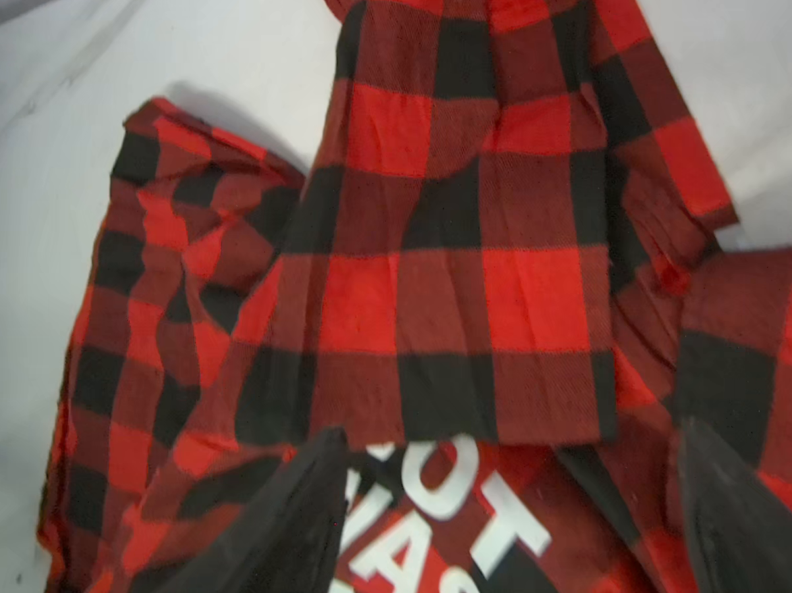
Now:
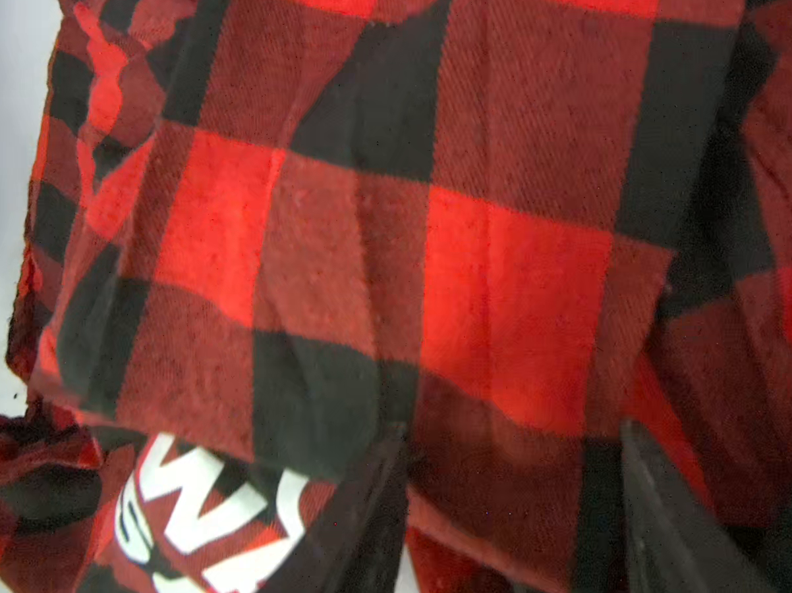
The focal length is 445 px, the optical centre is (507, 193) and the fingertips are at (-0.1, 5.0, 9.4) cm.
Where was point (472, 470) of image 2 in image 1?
[533, 389]
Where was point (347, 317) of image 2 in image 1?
[450, 331]
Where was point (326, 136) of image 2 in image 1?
[424, 237]
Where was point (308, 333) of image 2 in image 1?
[428, 347]
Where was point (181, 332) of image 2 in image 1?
[344, 375]
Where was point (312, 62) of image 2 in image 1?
[394, 205]
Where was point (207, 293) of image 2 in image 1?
[358, 347]
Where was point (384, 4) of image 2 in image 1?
[432, 168]
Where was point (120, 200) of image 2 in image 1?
[261, 317]
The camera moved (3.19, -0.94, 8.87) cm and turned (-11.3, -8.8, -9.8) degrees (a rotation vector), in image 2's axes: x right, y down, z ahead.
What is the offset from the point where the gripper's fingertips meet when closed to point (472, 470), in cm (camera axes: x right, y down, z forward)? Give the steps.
Same point in image 1: (533, 389)
Lens distortion: small
Without the rotation = (533, 389) rotated by (11.3, 8.8, 9.8) degrees = (574, 301)
Disparity in y = 301 − 470 = -169 px
Pixels from centre = 301 − 193 = 108 px
Depth = (focal length × move down − pixels from centre × move ahead) ÷ disparity = (445 × (-0.94) − 108 × 8.87) ÷ (-169) = (-418.3 − 957.96) ÷ (-169) = -1376.26 ÷ (-169) = 8.1 cm
Right of the camera ≈ -0.6 cm
Down from the camera ≈ 4.8 cm
From the fingertips = (right, down, depth) − fingertips = (-0.6, 4.8, 8.1) − (-0.1, 5.0, 9.4) = (-0.5, -0.2, -1.3) cm
If I closed now, would that point be between the fingertips? yes
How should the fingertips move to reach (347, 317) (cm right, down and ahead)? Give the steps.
Same point in image 1: (450, 331)
Lens distortion: small
Without the rotation = (450, 331) rotated by (11.3, 8.8, 9.8) degrees = (505, 233)
Disparity in x = 505 − 347 = 158 px
Pixels from centre = 505 − 507 = -2 px
Depth = (focal length × move right − pixels from centre × move ahead) ÷ disparity = (445 × 3.19 − (-2) × 8.87) ÷ 158 = (1419.55 − (-17.74)) ÷ 158 = 1437.29 ÷ 158 = 9.1 cm
Right of the camera = (x − centre x) × depth ÷ focal length = (347 − 507) × 9.1 ÷ 445 = -3.3 cm
Down from the camera = (y − centre y) × depth ÷ focal length = (317 − 193) × 9.1 ÷ 445 = 2.5 cm
From the fingertips = (right, down, depth) − fingertips = (-3.3, 2.5, 9.1) − (-0.1, 5.0, 9.4) = (-3.2, -2.5, -0.3) cm
If I closed now, would that point be between the fingertips? no
